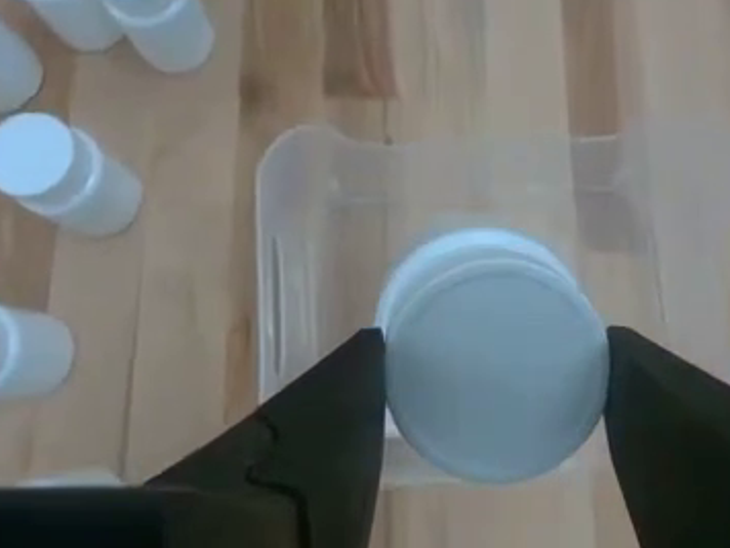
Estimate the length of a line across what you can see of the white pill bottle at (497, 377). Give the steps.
Real span ≈ 4.2 cm
Endpoints: (476, 228), (512, 480)
Span in the image = sqrt((512 - 476)^2 + (480 - 228)^2) = 255 px
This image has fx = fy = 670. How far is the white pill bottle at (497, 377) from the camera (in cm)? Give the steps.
Depth = focal length * real span / span in the image = 670 * 4.2 / 255 = 11.0 cm
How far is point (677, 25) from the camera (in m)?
0.37
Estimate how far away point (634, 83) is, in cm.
36.5
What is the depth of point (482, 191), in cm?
34.6
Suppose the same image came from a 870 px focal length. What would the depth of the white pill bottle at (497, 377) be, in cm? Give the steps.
Depth = focal length * real span / span in the image = 870 * 4.2 / 255 = 14.3 cm
